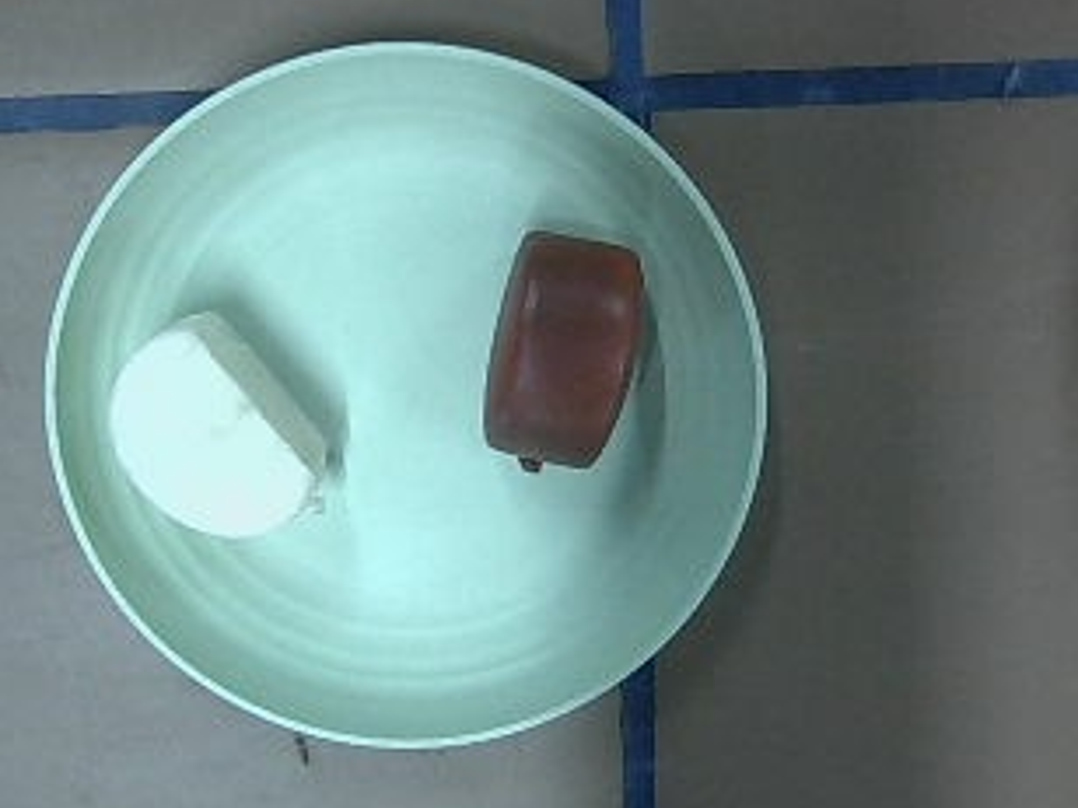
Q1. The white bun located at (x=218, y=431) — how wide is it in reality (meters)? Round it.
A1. Around 0.06 m.

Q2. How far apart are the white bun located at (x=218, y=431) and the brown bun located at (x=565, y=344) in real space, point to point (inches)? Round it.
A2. Around 4 in.

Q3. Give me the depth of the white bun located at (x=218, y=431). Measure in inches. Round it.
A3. Around 17 in.

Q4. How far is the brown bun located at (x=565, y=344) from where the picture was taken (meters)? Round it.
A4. Around 0.43 m.

